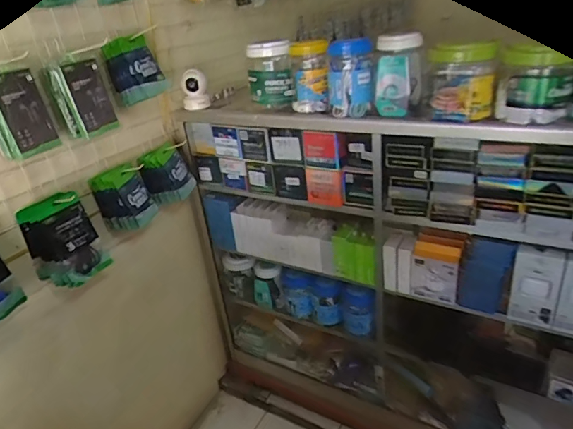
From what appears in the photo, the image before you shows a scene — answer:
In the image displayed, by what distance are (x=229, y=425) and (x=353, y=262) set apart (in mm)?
1046

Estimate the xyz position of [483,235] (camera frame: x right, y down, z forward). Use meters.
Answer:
(0.414, 0.044, 0.878)

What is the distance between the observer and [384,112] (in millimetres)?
897

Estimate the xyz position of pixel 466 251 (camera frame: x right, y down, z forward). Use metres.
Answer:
(0.399, 0.082, 0.925)

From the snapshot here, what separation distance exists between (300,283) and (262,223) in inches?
9.48

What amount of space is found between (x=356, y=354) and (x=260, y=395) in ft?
1.746

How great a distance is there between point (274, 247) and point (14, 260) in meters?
0.684

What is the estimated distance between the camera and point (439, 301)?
1.021m

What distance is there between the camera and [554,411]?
1.039 m

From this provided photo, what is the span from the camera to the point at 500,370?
108.8 centimetres

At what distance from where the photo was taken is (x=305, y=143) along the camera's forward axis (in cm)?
107.1

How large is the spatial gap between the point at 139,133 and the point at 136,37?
271 mm

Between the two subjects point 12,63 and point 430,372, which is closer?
point 12,63

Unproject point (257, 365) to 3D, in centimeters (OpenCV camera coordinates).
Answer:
(-11.4, 60.2, 167.1)

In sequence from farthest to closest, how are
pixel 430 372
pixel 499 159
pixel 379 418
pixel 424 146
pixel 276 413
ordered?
pixel 276 413 > pixel 379 418 > pixel 430 372 > pixel 424 146 > pixel 499 159

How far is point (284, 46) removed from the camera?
3.523 feet

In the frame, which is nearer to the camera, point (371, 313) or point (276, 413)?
point (371, 313)

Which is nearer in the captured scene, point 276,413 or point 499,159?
point 499,159

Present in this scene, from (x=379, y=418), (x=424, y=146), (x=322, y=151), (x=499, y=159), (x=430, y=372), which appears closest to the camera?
(x=499, y=159)

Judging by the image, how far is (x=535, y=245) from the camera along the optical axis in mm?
831

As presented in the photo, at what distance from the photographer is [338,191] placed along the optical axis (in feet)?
3.493

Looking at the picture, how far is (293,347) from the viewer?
59.40 inches

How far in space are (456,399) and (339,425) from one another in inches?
20.83
